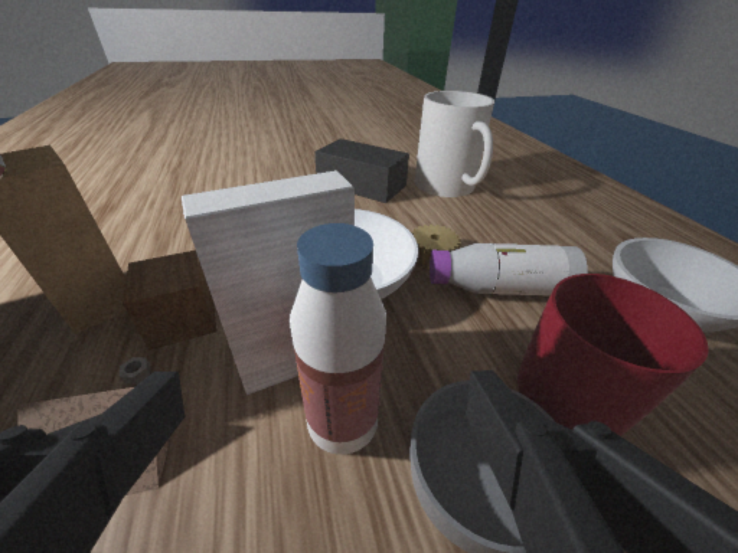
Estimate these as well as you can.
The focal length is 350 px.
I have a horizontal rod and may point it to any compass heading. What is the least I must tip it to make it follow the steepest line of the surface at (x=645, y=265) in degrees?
56

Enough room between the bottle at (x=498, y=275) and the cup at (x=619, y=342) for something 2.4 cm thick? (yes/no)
Yes.

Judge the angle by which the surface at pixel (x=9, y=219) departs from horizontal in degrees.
90

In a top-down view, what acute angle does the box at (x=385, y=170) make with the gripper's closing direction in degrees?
30

